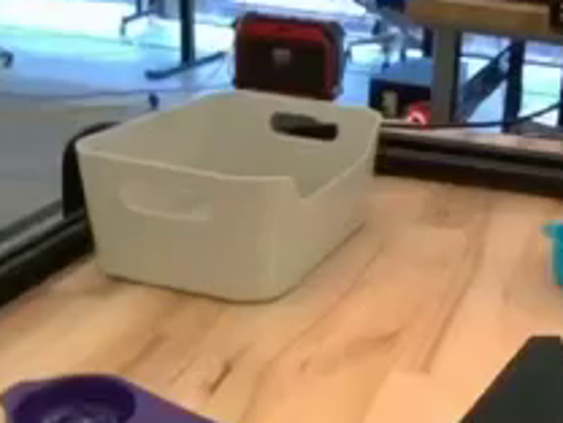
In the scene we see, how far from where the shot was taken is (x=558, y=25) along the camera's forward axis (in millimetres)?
550

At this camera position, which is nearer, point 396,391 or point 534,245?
point 396,391

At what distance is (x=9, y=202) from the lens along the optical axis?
3094 mm

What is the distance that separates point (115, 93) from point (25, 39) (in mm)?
1109

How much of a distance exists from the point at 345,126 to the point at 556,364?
59.6 cm

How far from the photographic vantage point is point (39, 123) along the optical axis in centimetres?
394.9

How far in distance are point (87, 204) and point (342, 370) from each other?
19.2 cm

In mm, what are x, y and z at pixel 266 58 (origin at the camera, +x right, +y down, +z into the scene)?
(-42, -626, 3706)

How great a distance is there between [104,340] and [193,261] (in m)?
0.071

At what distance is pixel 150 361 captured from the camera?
482 mm

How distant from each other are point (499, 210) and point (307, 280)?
0.670 feet

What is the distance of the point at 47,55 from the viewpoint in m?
4.876

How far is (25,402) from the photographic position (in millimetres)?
411

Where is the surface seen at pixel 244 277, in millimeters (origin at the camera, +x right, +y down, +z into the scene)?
(-19, 39, 539)

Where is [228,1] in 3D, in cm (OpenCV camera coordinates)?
(-24.1, -106.5, 463.3)

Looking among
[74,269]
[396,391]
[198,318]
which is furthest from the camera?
[74,269]

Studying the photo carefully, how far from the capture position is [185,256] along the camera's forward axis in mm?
546

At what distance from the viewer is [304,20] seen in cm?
360.7

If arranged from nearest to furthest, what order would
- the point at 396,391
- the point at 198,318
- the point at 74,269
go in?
the point at 396,391
the point at 198,318
the point at 74,269

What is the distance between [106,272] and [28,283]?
1.75 inches

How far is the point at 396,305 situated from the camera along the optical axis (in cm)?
53.8

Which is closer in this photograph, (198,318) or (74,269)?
(198,318)
